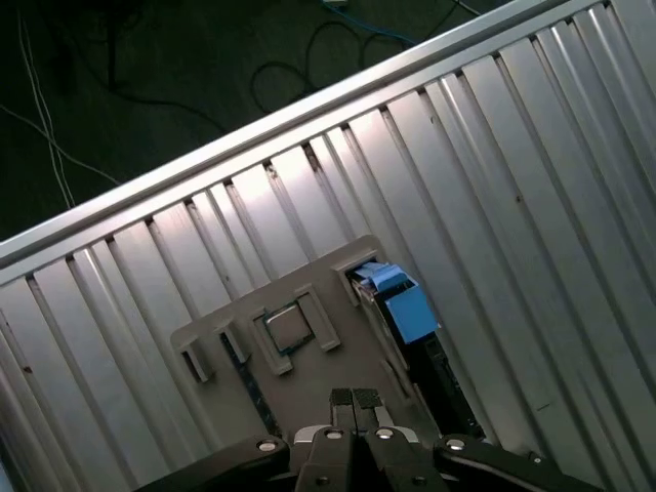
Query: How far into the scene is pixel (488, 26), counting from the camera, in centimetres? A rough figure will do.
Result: 38
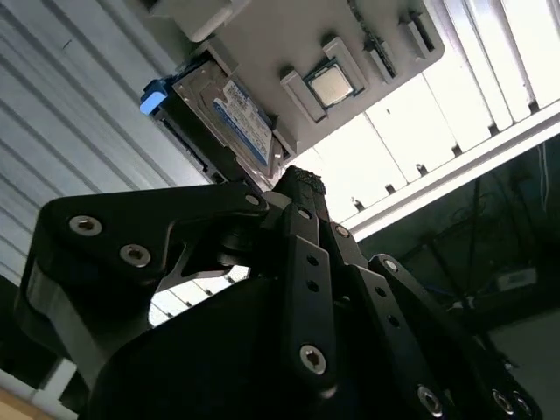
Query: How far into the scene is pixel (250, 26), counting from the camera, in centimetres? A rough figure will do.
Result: 31
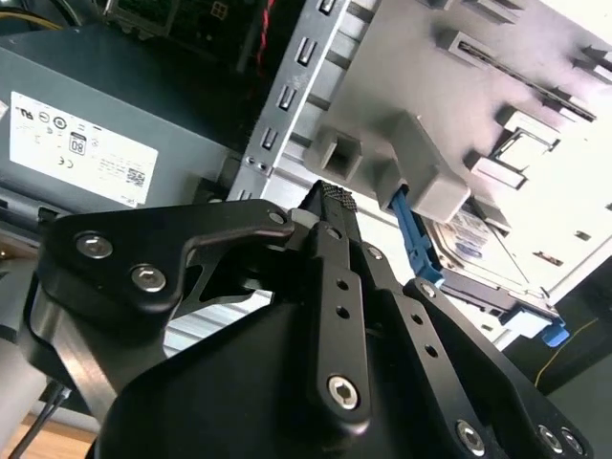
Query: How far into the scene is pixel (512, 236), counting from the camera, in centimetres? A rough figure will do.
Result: 42
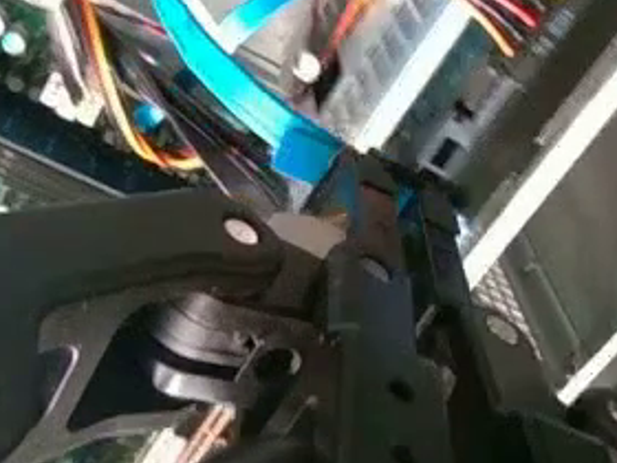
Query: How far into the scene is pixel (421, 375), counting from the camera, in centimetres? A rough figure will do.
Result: 10
